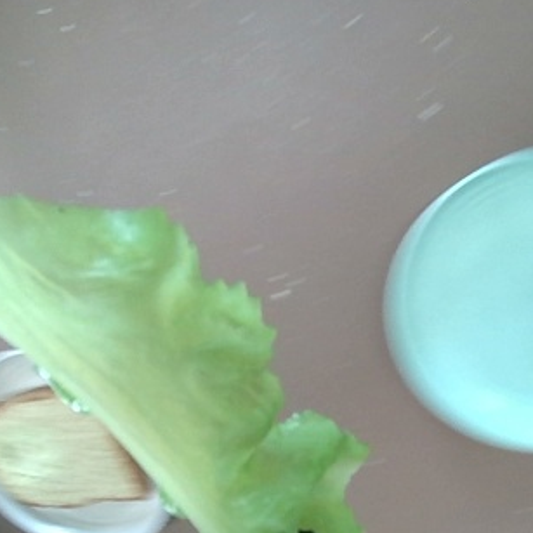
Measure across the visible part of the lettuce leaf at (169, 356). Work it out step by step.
Physical size ≈ 4.1 cm
Edges: (99, 420), (246, 288)
Size in pixels = √((246 - 99)² + (420 - 288)²) = 198 px
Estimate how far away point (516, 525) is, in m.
0.510
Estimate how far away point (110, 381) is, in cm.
12.4
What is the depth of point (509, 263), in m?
0.429
